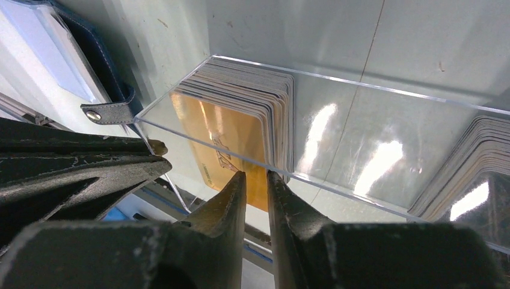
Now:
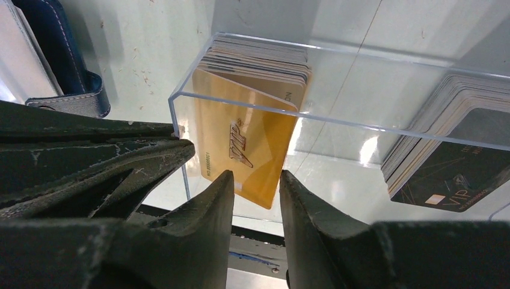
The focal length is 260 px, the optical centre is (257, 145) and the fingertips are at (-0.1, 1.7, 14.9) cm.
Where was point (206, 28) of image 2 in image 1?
[206, 51]
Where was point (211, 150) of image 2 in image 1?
[205, 161]
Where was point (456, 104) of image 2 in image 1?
[470, 159]
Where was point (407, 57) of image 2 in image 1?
[421, 89]
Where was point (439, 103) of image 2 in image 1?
[460, 152]
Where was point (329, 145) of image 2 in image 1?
[345, 177]
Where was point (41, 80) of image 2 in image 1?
[96, 89]
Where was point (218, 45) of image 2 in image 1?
[204, 69]
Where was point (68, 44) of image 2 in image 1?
[107, 63]
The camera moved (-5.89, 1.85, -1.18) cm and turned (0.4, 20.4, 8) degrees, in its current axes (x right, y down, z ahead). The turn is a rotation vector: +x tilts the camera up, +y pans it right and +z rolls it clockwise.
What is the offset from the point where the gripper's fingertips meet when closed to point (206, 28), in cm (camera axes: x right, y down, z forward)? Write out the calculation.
Match in image 1: (206, 51)
Lens distortion: small
Without the rotation = (206, 51) rotated by (-0.4, -20.4, -8) degrees = (83, 55)
Parallax in x = 83 - 206 = -123 px
Pixels from centre = 83 - 257 = -174 px
Depth = (focal length · move right - pixels from centre · move ahead) / parallax = (260 · (-5.89) - (-174) · (-1.18)) / (-123) = (-1531.4 - 205.32) / (-123) = -1736.72 / (-123) = 14.1 cm
Right of the camera = (x - centre x) · depth / focal length = (206 - 257) · 14.1 / 260 = -2.8 cm
Down from the camera = (y - centre y) · depth / focal length = (28 - 145) · 14.1 / 260 = -6.3 cm
From the fingertips = (right, down, depth) - fingertips = (-2.8, -6.3, 14.1) - (-0.1, 1.7, 14.9) = (-2.7, -8.0, -0.8) cm
Between the fingers? no
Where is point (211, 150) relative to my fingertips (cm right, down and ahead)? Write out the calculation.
Match in image 1: (205, 161)
Lens distortion: small
Without the rotation = (205, 161) rotated by (-0.4, -20.4, -8) degrees = (100, 181)
Parallax in x = 100 - 211 = -111 px
Pixels from centre = 100 - 257 = -157 px
Depth = (focal length · move right - pixels from centre · move ahead) / parallax = (260 · (-5.89) - (-157) · (-1.18)) / (-111) = (-1531.4 - 185.26) / (-111) = -1716.66 / (-111) = 15.5 cm
Right of the camera = (x - centre x) · depth / focal length = (211 - 257) · 15.5 / 260 = -2.7 cm
Down from the camera = (y - centre y) · depth / focal length = (150 - 145) · 15.5 / 260 = 0.3 cm
From the fingertips = (right, down, depth) - fingertips = (-2.7, 0.3, 15.5) - (-0.1, 1.7, 14.9) = (-2.6, -1.4, 0.6) cm
Between the fingers? maybe
